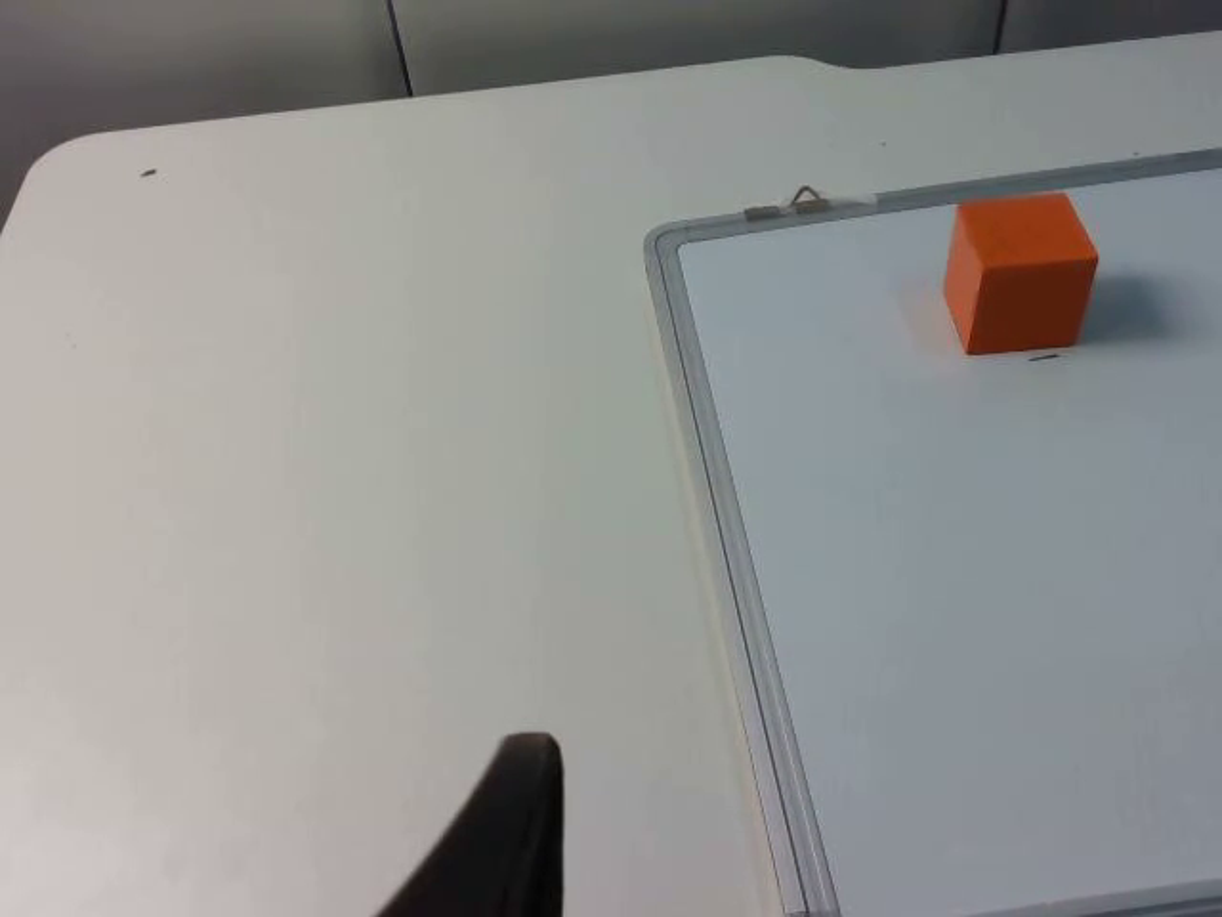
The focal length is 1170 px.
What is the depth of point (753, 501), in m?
0.492
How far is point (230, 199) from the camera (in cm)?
68.0
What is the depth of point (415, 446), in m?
0.535
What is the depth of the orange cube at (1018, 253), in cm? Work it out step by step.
Actual span ≈ 6.7 cm
Opposite edges: (1014, 199), (1027, 349)
Apparent span = √((1027 - 1014)² + (349 - 199)²) = 151 px
Distance = focal length × actual span / apparent span = 1170 × 6.7 / 151 = 51.9 cm
